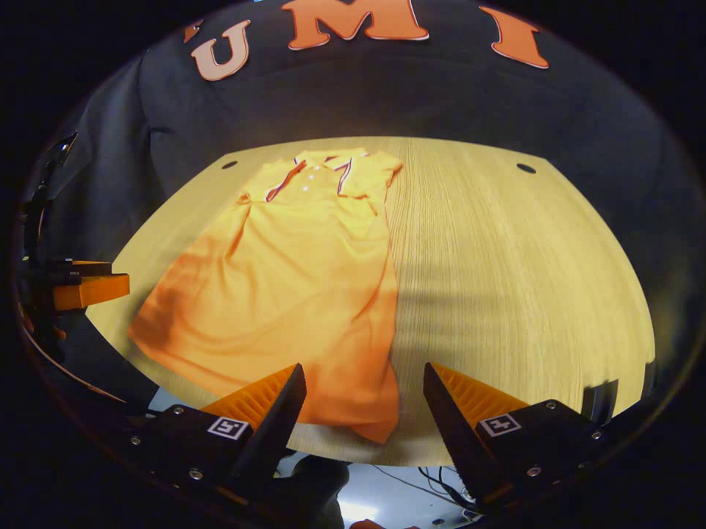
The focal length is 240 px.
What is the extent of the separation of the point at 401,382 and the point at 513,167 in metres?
0.55

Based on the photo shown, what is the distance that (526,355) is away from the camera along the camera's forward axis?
0.16m

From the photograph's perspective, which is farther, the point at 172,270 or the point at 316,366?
the point at 172,270

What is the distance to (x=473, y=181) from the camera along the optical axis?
0.37 metres

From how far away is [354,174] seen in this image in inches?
15.19

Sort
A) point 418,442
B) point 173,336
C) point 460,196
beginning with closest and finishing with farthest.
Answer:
point 418,442 < point 173,336 < point 460,196

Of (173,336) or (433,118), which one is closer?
(173,336)

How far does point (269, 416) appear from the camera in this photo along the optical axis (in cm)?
8.1

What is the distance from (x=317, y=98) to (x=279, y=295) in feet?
1.96

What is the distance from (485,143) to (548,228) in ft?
1.31

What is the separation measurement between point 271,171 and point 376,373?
1.563 ft

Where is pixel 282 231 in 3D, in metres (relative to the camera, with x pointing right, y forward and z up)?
(-0.091, 0.295, 0.050)

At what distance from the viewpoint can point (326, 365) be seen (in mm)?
174

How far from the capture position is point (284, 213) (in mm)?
325

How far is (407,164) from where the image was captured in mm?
423

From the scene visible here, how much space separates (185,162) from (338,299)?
844 mm

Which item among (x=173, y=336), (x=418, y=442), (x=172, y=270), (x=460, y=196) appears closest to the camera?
(x=418, y=442)

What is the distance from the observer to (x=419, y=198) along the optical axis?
335 mm

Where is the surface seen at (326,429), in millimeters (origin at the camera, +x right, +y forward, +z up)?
(-22, 142, -146)

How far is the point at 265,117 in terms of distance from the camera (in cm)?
54.8

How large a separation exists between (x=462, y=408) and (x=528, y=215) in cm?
34.9

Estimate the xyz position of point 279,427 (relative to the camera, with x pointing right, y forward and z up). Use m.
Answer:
(-0.035, 0.082, -0.087)

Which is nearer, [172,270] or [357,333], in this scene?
[357,333]
